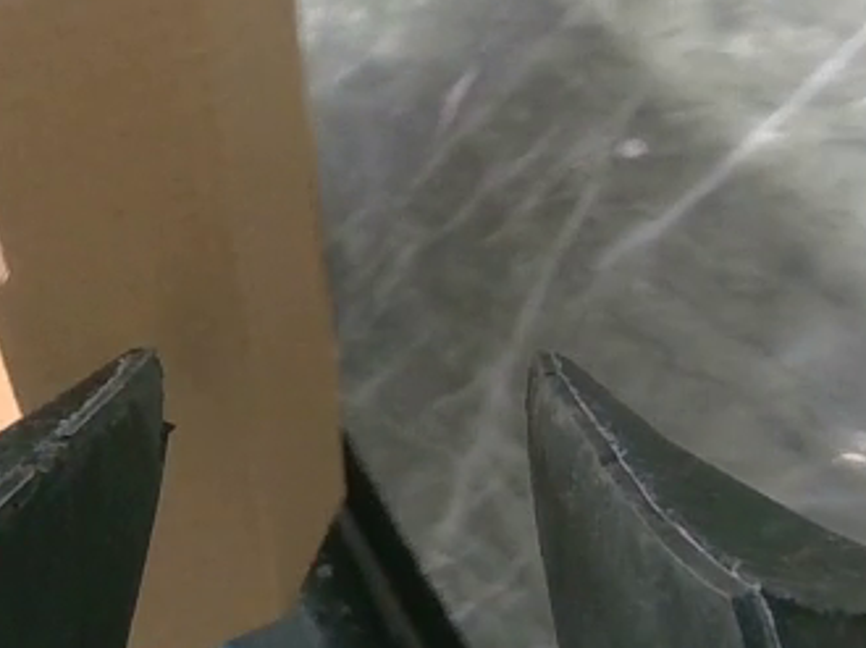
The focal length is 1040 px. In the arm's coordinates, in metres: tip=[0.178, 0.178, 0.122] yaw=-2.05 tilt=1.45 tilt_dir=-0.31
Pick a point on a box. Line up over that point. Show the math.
Box: pixel (129, 95)
Spot straight below the gripper: (813, 489)
Error right in the picture ~ -0.007 m
Error up in the picture ~ 0.039 m
Picture right, in the arm's axes = (cos(yaw), sin(yaw)) = (cos(-2.05), sin(-2.05)) = (-0.461, -0.887)
Picture up, in the arm's axes = (-sin(yaw), cos(yaw)) = (0.887, -0.461)
Move = error right * picture right + error up * picture up = -0.007 * (-0.461, -0.887) + 0.039 * (0.887, -0.461) = (0.038, -0.012) m
Target = tip + move = (0.178, 0.178) + (0.038, -0.012) = (0.216, 0.166) m
Length of the move = sqrt(0.038**2 + (-0.012)**2) = 0.040 m
Lined up before moving (within 0.02 m)? 0.040 >= 0.02, so no
